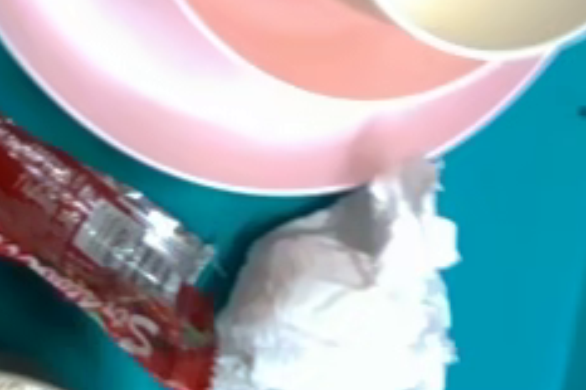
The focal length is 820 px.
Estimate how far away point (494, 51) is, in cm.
14.4
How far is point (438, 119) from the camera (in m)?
0.230
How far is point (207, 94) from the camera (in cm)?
21.3
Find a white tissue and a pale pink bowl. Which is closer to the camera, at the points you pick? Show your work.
White tissue: pixel (333, 318), depth ≈ 21.1 cm
Pale pink bowl: pixel (323, 44), depth ≈ 18.5 cm
Comparison: 18.5 < 21.1
Answer: pale pink bowl
